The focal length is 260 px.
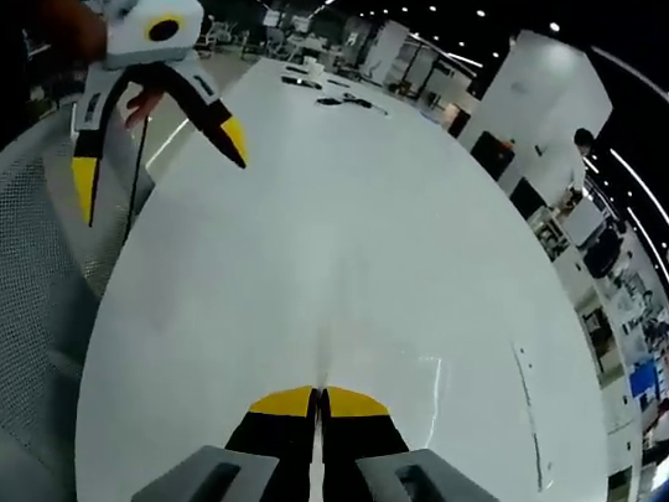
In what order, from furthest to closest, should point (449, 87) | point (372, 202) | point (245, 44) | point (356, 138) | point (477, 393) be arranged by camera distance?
point (449, 87) > point (245, 44) > point (356, 138) > point (372, 202) > point (477, 393)

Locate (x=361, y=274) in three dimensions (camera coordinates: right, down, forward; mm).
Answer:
(34, 30, 327)

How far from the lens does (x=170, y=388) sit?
15.8cm

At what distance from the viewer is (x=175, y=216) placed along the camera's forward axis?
10.55 inches

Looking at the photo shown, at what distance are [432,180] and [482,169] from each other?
2.427 feet

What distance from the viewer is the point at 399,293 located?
0.333m

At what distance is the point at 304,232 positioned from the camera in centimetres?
33.5

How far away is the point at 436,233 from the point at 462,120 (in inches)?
118.77

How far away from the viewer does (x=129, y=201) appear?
251 mm

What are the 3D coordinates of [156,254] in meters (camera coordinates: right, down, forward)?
(-0.184, 0.002, 0.227)

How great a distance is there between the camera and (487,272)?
0.480 metres

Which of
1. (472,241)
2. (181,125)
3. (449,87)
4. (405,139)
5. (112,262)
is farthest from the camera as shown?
(449,87)

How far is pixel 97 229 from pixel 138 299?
106mm

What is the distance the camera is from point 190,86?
168 mm

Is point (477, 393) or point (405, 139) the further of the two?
point (405, 139)

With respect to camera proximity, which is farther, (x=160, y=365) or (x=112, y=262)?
(x=112, y=262)

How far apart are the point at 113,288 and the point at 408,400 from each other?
0.321 m

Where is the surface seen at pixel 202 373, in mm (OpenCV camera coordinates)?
(-108, 101, 179)

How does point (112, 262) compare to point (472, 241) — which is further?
point (472, 241)

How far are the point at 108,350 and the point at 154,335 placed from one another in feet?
0.159

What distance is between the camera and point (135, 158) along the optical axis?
0.255m

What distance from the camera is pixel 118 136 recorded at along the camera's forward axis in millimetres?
219

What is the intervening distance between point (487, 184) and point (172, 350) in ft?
3.923
